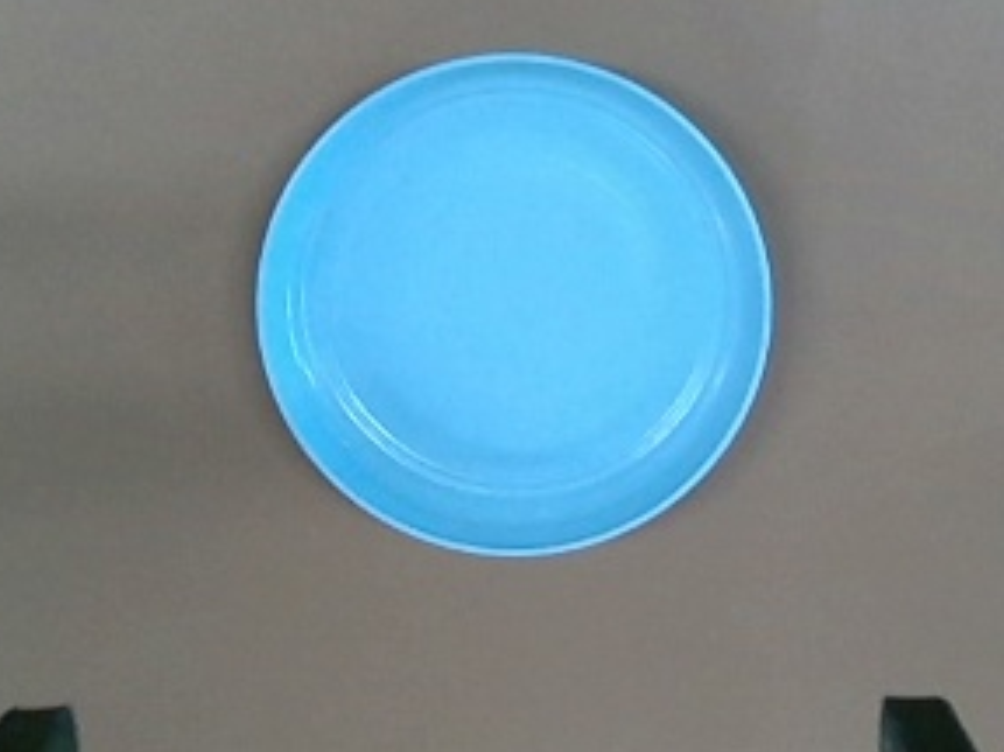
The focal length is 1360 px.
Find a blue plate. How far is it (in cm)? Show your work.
Position in the image: (512, 260)
Opposite edges: (257, 306), (771, 306)
Apparent size = 771 − 257 = 514 px
Real size ≈ 19.9 cm
Depth = focal length × real size / apparent size = 1360 × 19.9 / 514 = 52.7 cm
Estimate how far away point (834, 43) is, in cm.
53.2
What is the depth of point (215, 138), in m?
0.535
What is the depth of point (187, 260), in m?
0.544
